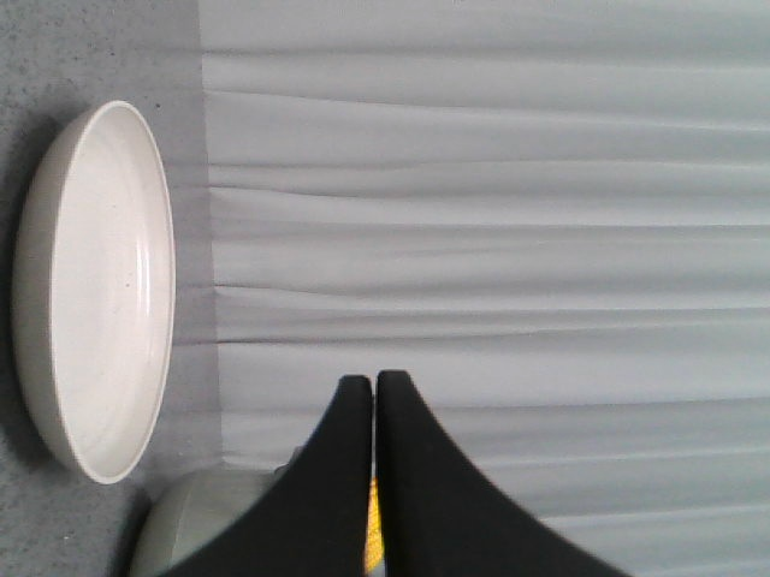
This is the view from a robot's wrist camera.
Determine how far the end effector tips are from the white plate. 28.4 centimeters.
